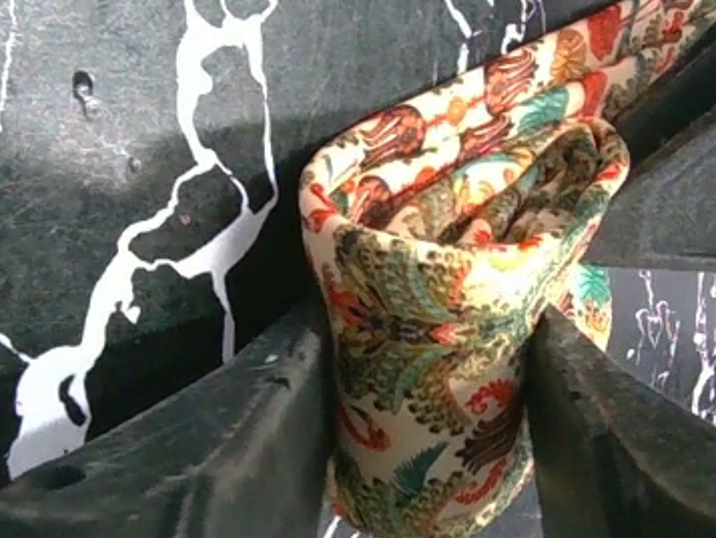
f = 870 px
Input: Guess how far the point at (321,452) is from the lens. Give it in inches. Number only.
Output: 5.2
Input: Guess how far the point at (241,129) is from the lens. Give it in inches. Number only.
Output: 5.2
Input: Guess how far the point at (99,103) is from the lens. Give it in inches. Number only.
Output: 4.5
Input: Guess how far the point at (566,55) is from the lens. Give it in inches. Number only.
Output: 7.0
Input: Guess how far the point at (494,235) is from the lens. Give it in inches. Number only.
Output: 5.9
Input: Guess how far the point at (618,390) is from the lens. Give it in inches. Number only.
Output: 3.9
Input: What's the straight distance from the point at (566,55) over to the point at (241,129), in inches? Number only.
Output: 3.2
